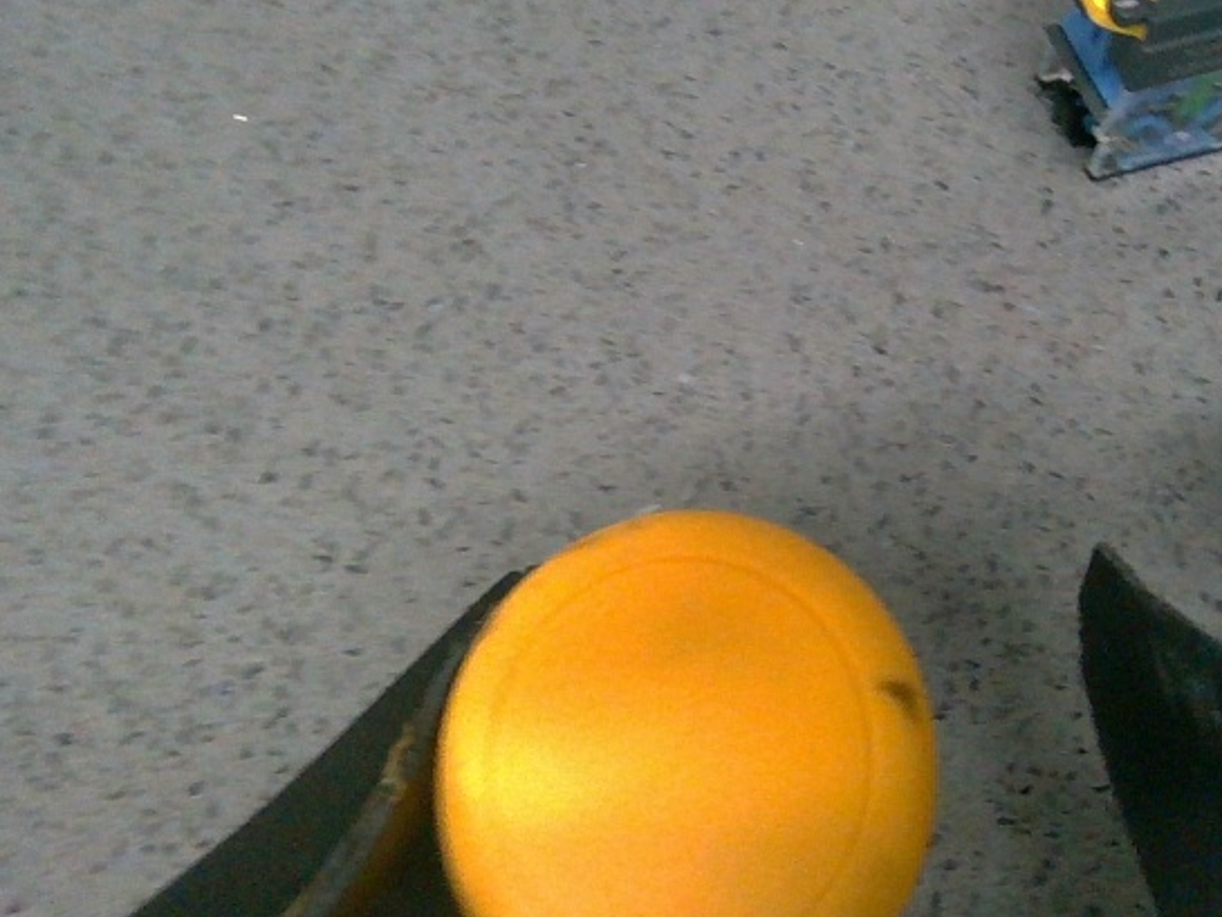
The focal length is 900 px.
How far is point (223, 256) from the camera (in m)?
0.189
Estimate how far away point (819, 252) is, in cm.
17.7
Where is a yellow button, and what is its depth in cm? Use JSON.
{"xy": [682, 720], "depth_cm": 6.6}
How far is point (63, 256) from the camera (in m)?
0.193
